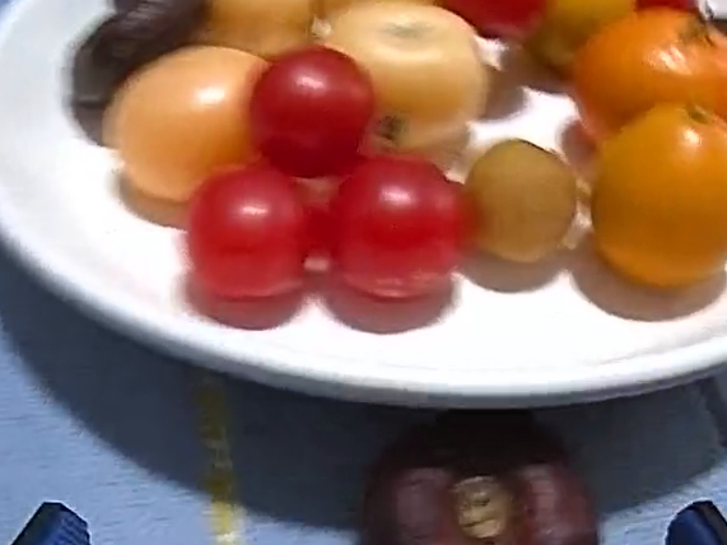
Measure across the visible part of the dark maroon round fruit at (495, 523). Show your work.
True size ≈ 4.0 cm
Edges: (362, 523), (597, 523)
Apparent size = 597 - 362 = 235 px
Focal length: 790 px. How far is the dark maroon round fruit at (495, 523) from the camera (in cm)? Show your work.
Depth = focal length × true size / apparent size = 790 × 4.0 / 235 = 13.4 cm
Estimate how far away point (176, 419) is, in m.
0.16
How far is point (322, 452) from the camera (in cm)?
15.6
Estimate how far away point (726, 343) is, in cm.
12.4
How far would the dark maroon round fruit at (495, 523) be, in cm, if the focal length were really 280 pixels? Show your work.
Depth = focal length × true size / apparent size = 280 × 4.0 / 235 = 4.8 cm
